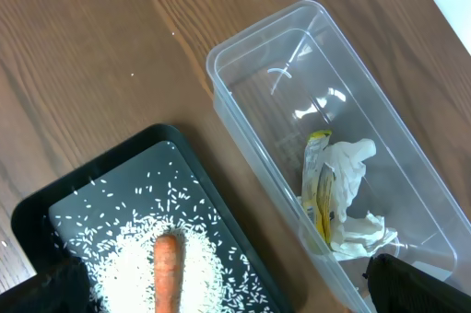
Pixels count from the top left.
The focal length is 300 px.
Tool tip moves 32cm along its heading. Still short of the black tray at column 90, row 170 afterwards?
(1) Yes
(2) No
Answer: (2)
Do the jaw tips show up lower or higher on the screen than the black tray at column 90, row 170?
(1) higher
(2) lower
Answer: (2)
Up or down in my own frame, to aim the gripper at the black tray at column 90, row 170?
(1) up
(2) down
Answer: (2)
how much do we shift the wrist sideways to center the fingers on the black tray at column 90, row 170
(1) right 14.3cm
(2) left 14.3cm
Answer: (2)
